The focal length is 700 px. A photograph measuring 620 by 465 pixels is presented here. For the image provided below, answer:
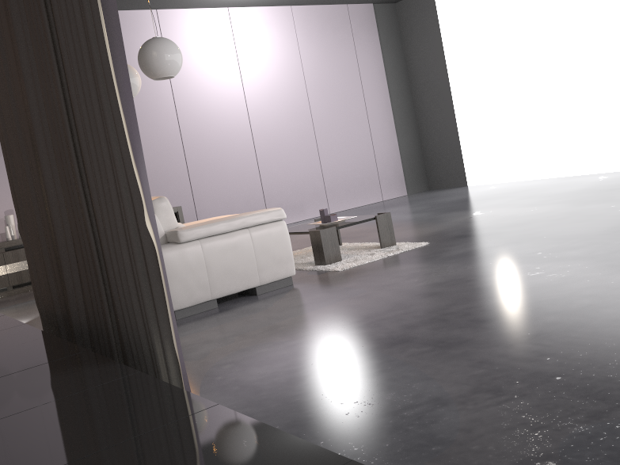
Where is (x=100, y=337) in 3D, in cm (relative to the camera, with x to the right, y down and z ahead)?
(-86, 43, 295)

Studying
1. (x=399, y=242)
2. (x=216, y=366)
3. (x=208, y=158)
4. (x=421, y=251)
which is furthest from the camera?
(x=208, y=158)

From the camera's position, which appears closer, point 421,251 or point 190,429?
point 190,429

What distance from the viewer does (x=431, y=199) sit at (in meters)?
9.36

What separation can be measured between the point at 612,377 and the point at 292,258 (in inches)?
113

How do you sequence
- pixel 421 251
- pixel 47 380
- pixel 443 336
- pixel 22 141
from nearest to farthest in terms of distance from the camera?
pixel 47 380 < pixel 443 336 < pixel 22 141 < pixel 421 251

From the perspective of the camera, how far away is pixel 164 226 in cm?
455

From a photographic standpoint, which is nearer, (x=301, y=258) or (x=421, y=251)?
(x=421, y=251)

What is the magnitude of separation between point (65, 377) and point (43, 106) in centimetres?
134

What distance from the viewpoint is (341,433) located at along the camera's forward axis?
2101 mm

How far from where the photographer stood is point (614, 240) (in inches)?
163

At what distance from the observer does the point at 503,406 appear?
205 cm

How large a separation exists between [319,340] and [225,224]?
4.96 feet

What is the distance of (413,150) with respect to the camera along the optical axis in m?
11.0

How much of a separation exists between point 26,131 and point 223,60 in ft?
20.2

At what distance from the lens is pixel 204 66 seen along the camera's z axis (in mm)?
9034

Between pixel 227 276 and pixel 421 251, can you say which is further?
pixel 421 251

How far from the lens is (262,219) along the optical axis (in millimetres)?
4641

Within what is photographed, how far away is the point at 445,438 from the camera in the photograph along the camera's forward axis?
6.29 ft

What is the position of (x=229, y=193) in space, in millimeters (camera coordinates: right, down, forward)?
(-1049, -510, 9199)

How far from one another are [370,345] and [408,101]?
8458 millimetres

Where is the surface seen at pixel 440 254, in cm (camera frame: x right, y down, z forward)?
(91, 15, 484)

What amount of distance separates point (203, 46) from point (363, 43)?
2650mm
